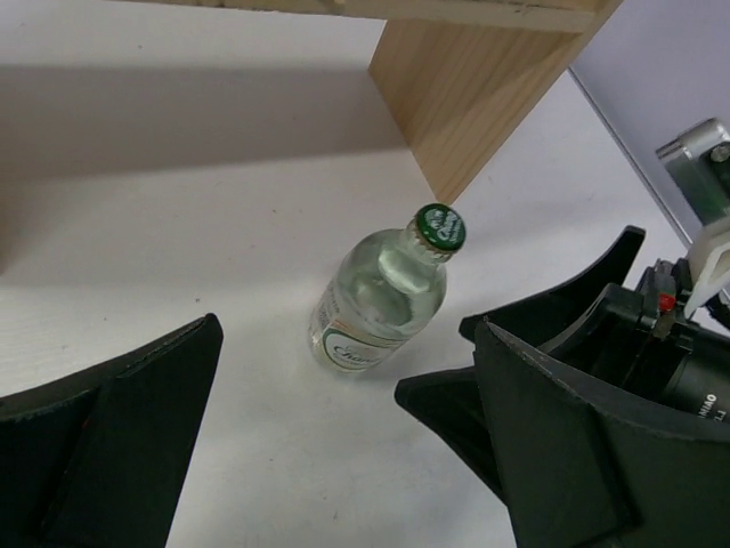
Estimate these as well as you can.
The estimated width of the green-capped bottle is 6.0 cm.
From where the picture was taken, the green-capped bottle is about 24.4 cm away.
